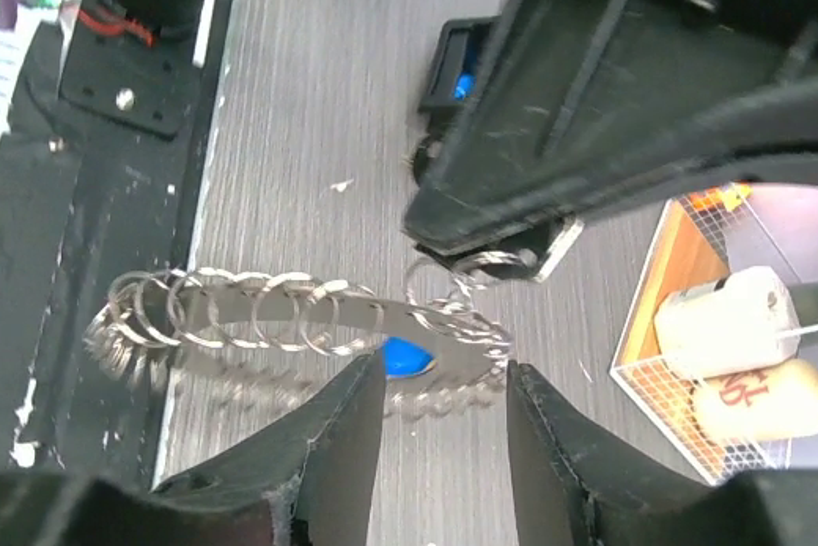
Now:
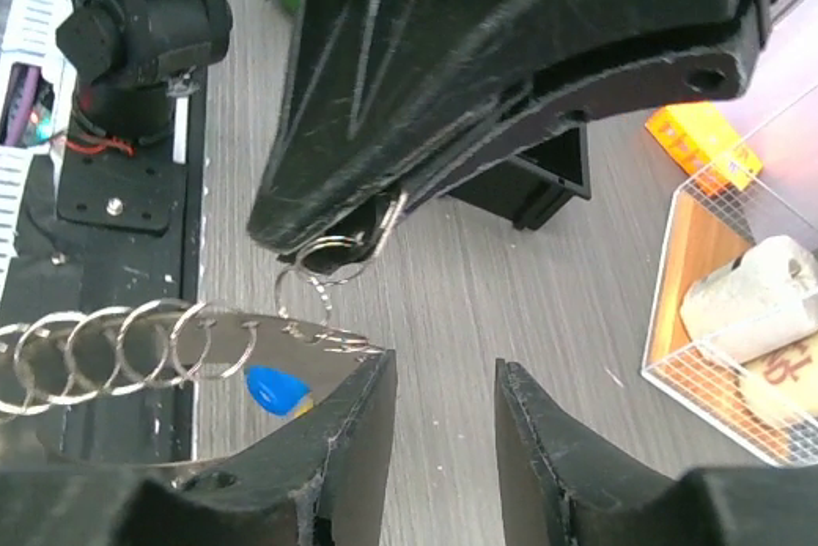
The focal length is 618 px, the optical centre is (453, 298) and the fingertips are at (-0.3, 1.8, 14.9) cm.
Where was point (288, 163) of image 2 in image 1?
[465, 161]
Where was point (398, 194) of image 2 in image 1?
[572, 221]
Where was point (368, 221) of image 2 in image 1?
[539, 242]
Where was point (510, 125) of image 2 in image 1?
[696, 179]
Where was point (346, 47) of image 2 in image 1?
[541, 48]
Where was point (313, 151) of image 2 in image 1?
[498, 157]
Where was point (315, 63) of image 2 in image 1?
[507, 56]
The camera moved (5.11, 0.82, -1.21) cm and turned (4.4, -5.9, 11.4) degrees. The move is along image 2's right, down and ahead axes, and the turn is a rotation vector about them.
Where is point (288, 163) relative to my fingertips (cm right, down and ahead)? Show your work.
Same point in image 1: (465, 161)
Lens distortion: small
With the camera's turn undone = (465, 161) rotated by (-4.4, 5.9, -11.4) degrees = (506, 203)
Parallax in x = 506 - 288 = 218 px
Pixels from centre = 506 - 453 = 53 px
Depth = (focal length · move right - pixels from centre · move ahead) / parallax = (618 · 5.11 - 53 · (-1.21)) / 218 = (3157.98 - (-64.13)) / 218 = 3222.11 / 218 = 14.8 cm
Right of the camera = (x - centre x) · depth / focal length = (288 - 453) · 14.8 / 618 = -4.0 cm
Down from the camera = (y - centre y) · depth / focal length = (163 - 298) · 14.8 / 618 = -3.2 cm
Offset = (right, down, depth) - fingertips = (-4.0, -3.2, 14.8) - (-0.3, 1.8, 14.9) = (-3.7, -5.0, -0.1) cm
Between the fingers? no
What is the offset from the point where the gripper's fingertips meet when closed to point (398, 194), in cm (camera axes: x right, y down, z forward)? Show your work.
Same point in image 1: (572, 221)
Lens distortion: small
With the camera's turn undone = (572, 221) rotated by (-4.4, 5.9, -11.4) degrees = (625, 239)
Parallax in x = 625 - 398 = 227 px
Pixels from centre = 625 - 453 = 172 px
Depth = (focal length · move right - pixels from centre · move ahead) / parallax = (618 · 5.11 - 172 · (-1.21)) / 227 = (3157.98 - (-208.12)) / 227 = 3366.1 / 227 = 14.8 cm
Right of the camera = (x - centre x) · depth / focal length = (398 - 453) · 14.8 / 618 = -1.3 cm
Down from the camera = (y - centre y) · depth / focal length = (194 - 298) · 14.8 / 618 = -2.5 cm
Offset = (right, down, depth) - fingertips = (-1.3, -2.5, 14.8) - (-0.3, 1.8, 14.9) = (-1.0, -4.3, -0.1) cm
Between the fingers? no
